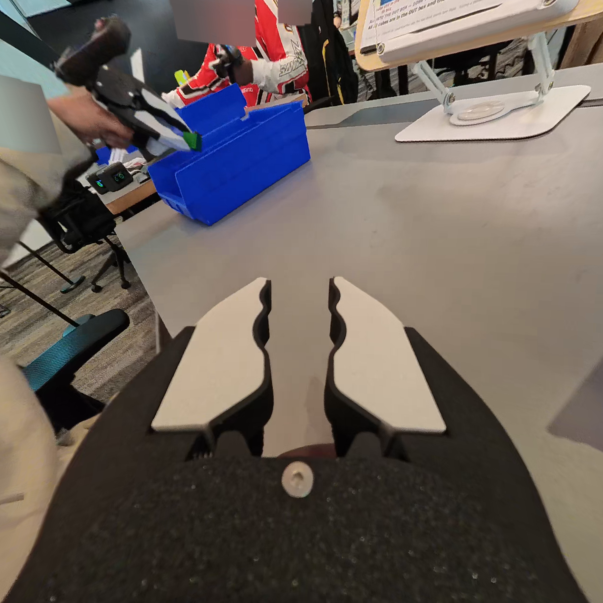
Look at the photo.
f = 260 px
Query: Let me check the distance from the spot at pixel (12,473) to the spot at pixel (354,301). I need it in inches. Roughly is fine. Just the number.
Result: 13
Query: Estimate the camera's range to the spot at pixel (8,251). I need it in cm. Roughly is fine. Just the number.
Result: 42
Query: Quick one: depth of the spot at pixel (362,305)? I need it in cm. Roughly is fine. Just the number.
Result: 10
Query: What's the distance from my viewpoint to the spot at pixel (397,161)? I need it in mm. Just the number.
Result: 410
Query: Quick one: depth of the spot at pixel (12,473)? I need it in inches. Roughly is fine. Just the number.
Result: 9
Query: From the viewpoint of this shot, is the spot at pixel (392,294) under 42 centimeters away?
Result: Yep.
